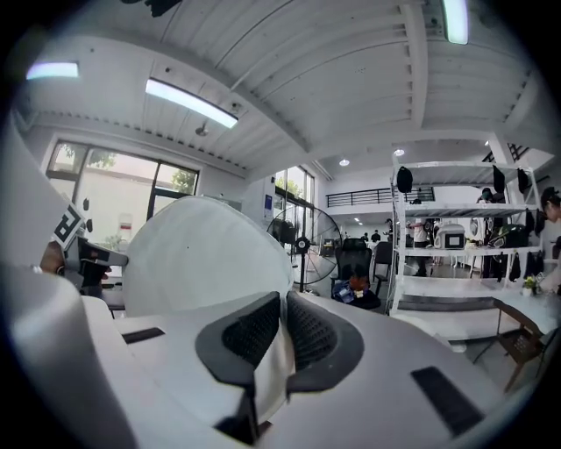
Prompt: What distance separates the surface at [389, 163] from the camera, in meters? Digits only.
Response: 5.31

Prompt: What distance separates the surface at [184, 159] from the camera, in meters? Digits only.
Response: 2.43

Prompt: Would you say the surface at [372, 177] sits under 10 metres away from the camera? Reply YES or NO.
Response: YES.

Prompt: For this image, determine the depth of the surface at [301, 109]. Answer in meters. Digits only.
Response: 1.60

